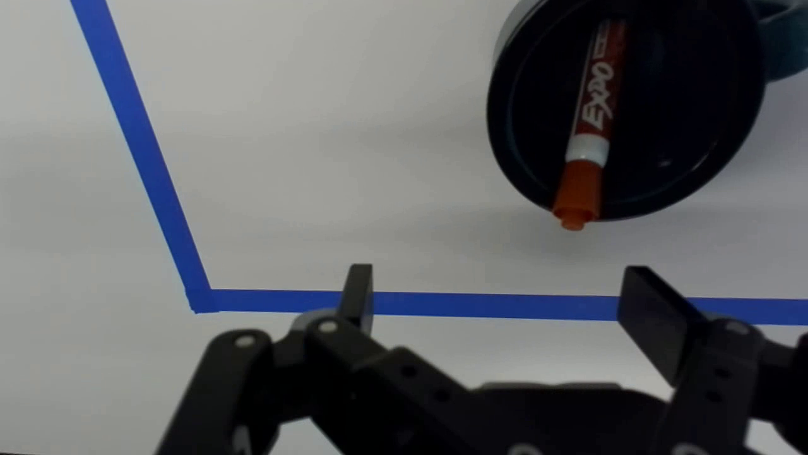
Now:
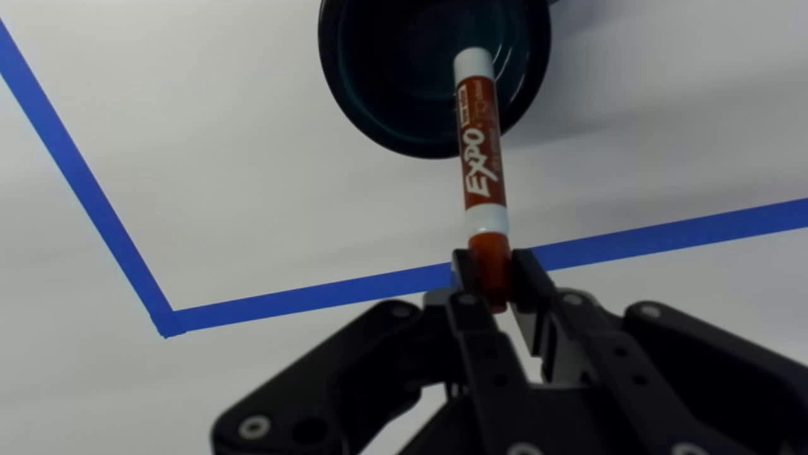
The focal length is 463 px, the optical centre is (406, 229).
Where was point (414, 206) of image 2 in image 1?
[494, 234]
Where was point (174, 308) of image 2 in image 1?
[212, 287]
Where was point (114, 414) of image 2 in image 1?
[123, 375]
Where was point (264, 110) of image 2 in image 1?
[363, 108]
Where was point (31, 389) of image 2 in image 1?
[39, 338]
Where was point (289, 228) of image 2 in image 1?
[356, 231]
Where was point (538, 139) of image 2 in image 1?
hidden
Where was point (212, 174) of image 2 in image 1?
[288, 163]
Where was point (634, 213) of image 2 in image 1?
[717, 281]
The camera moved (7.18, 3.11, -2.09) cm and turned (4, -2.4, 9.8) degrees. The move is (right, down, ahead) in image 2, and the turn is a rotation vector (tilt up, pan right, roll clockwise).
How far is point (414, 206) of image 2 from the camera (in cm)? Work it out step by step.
Same point in image 1: (494, 234)
Lens distortion: small
Corrected for the turn = (494, 234) rotated by (-4, 2.4, -9.8) degrees = (517, 250)
Disparity in x = 517 - 414 = 103 px
Pixels from centre = 517 - 406 = 111 px
Depth = (focal length * move right - pixels from centre * move ahead) / disparity = (463 * 7.18 - 111 * (-2.09)) / 103 = (3324.34 - (-231.99)) / 103 = 3556.33 / 103 = 34.5 cm
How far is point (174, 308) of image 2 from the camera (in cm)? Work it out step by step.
Same point in image 1: (212, 287)
Lens distortion: small
Corrected for the turn = (212, 287) rotated by (-4, 2.4, -9.8) degrees = (247, 349)
Disparity in x = 247 - 174 = 73 px
Pixels from centre = 247 - 406 = -159 px
Depth = (focal length * move right - pixels from centre * move ahead) / disparity = (463 * 7.18 - (-159) * (-2.09)) / 73 = (3324.34 - 332.31) / 73 = 2992.03 / 73 = 41.0 cm
